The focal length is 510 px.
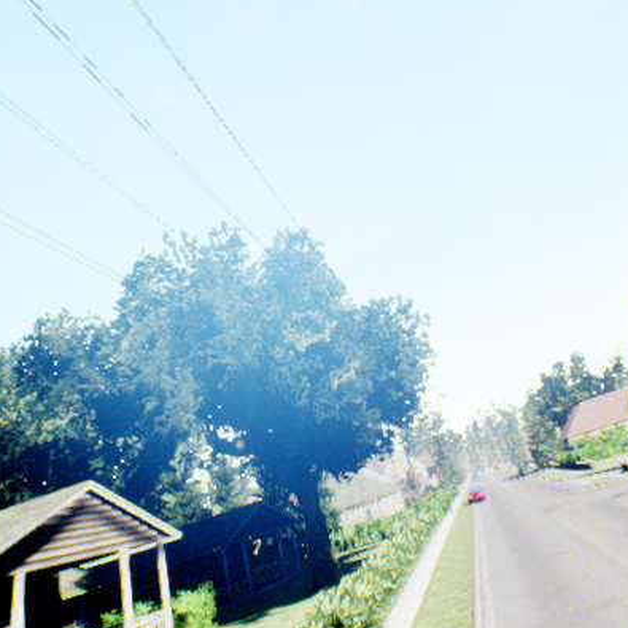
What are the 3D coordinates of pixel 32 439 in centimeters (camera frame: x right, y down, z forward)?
(-2179, 934, 4132)

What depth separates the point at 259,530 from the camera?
139 ft

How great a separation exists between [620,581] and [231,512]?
3283 cm

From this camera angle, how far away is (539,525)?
29.1 metres

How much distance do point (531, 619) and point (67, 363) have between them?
48.5m

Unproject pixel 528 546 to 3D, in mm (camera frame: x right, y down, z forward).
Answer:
(9440, 9944, 24191)

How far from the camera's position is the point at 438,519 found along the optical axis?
50.6 metres

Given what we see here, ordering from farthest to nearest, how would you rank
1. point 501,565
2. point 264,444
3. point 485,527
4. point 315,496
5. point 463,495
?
point 463,495 > point 485,527 > point 315,496 > point 264,444 > point 501,565

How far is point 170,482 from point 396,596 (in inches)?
1754

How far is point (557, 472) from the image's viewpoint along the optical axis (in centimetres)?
6657

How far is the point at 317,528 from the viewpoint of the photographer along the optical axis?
32.9 m

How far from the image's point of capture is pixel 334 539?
5287cm

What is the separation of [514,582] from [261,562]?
4030cm

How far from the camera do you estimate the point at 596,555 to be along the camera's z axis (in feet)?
60.4

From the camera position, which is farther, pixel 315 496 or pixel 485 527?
pixel 485 527

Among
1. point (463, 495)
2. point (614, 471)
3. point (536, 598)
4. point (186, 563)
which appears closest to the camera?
point (536, 598)

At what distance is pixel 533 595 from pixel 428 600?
437 centimetres

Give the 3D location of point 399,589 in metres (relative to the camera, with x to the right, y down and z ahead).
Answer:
(3.58, 11.19, 23.21)

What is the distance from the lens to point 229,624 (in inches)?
1165

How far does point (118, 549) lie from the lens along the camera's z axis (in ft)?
66.4

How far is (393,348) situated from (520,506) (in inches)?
772

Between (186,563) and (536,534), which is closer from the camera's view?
(536,534)

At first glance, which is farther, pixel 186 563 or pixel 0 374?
pixel 0 374
